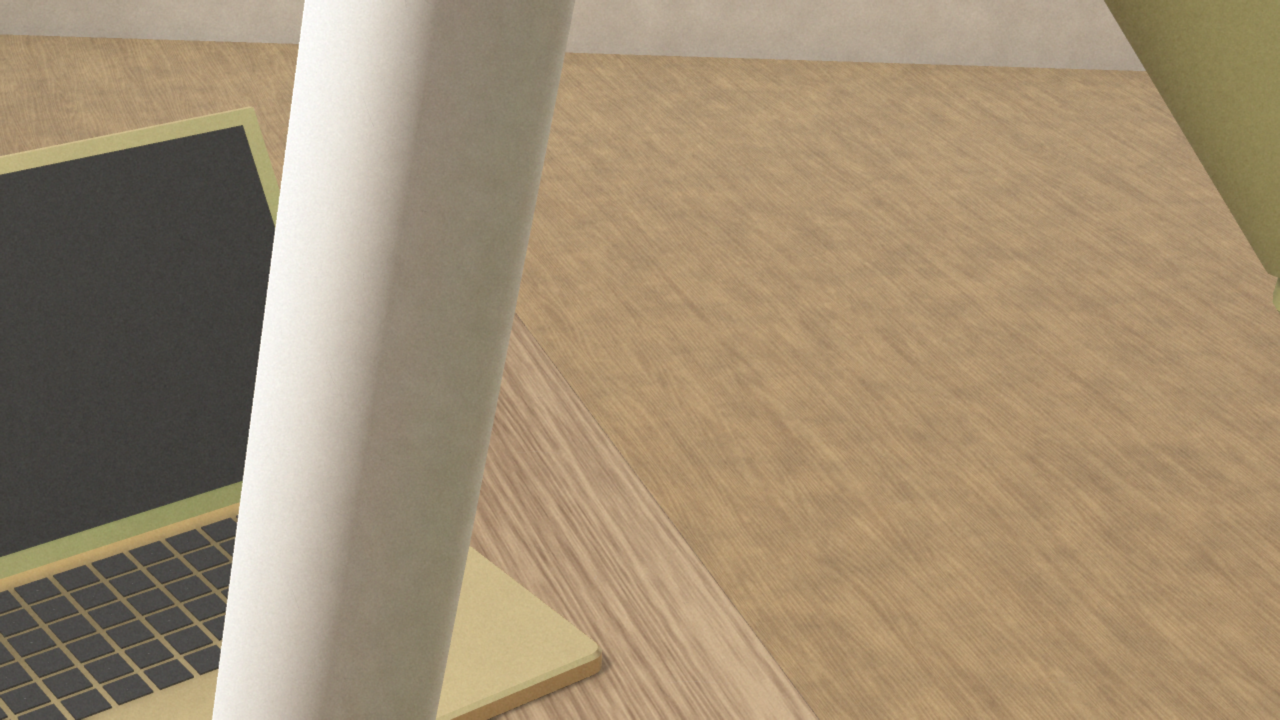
- The spot at column 516, row 654 is how far from the spot at column 1255, row 717?
(a) 81.6 cm
(b) 140.2 cm
(c) 47.5 cm
(d) 240.9 cm
- (b) 140.2 cm
- At what distance from the camera does the spot at column 511, row 375 appear?
(a) 77.2 cm
(b) 117.6 cm
- (b) 117.6 cm
- Does the spot at column 664, row 254 sit beyond the 700 cm mark from the camera?
(a) Yes
(b) No
- (b) No
- Give me the depth of the spot at column 63, row 708.
(a) 85.5 cm
(b) 119.7 cm
(c) 43.6 cm
(d) 61.1 cm
- (a) 85.5 cm
